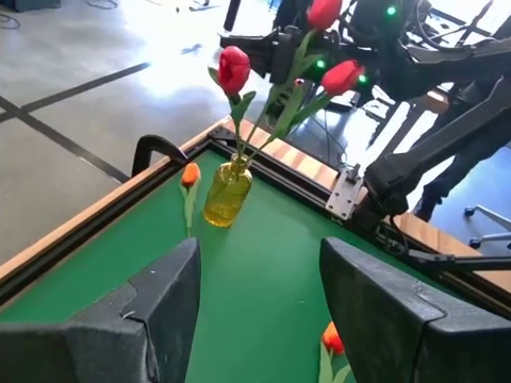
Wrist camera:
**If the image's left-right axis were reversed, which side of the green leaf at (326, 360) would the yellow vase be on: left or right?**
right

**For a loop over y counting up from 0 in top-left-origin pixel coordinates, which is reached first, the green leaf or the yellow vase?**
the yellow vase

**Tap the yellow vase on its right side, camera view. Does the yellow vase end up closer or farther, relative to the green leaf?**
farther

**In a Cartesian frame with y pointing up over the image, would subtracting the y of the yellow vase from the y of the green leaf give a negative or positive number?**
negative

